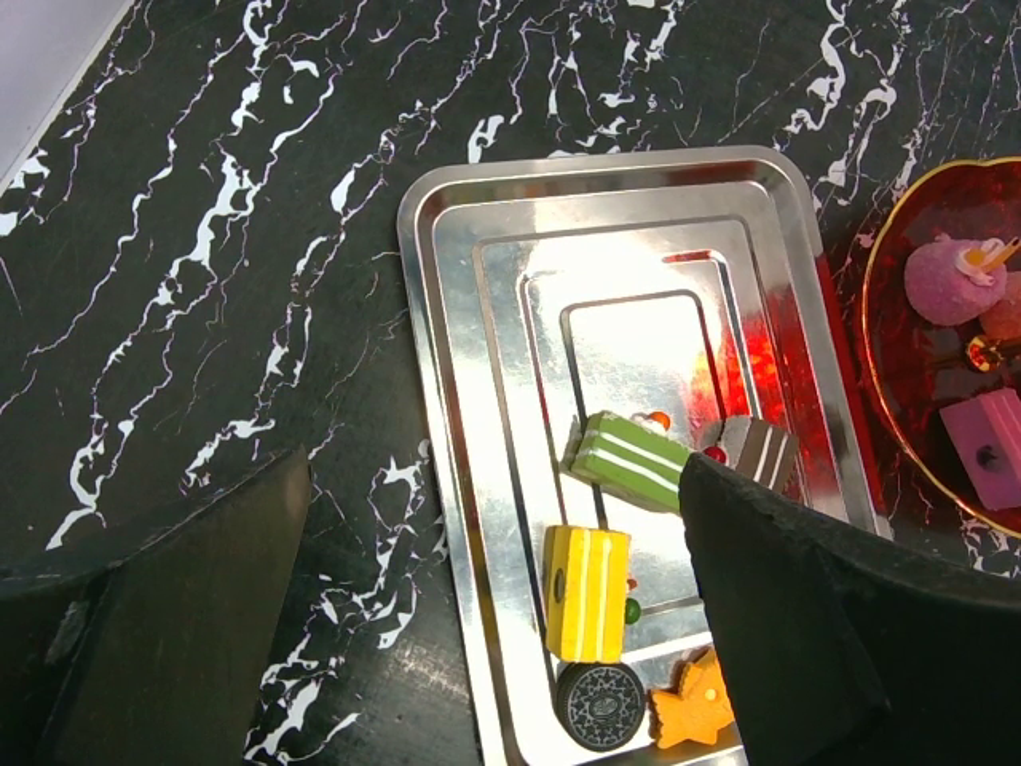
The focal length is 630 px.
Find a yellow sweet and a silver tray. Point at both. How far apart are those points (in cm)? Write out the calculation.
Yellow sweet: pixel (586, 559), depth: about 31.1 cm
Silver tray: pixel (622, 283), depth: about 36.8 cm
Offset across the image: about 15.0 cm
Depth offset = 36.8 - 31.1 = 5.7 cm
Straight-line distance = sqrt(offset across the image^2 + depth offset^2) = sqrt(15.0^2 + 5.7^2) = 16.0 cm
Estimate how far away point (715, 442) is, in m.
0.363
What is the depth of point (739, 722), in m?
0.113
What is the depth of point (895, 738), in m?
0.070
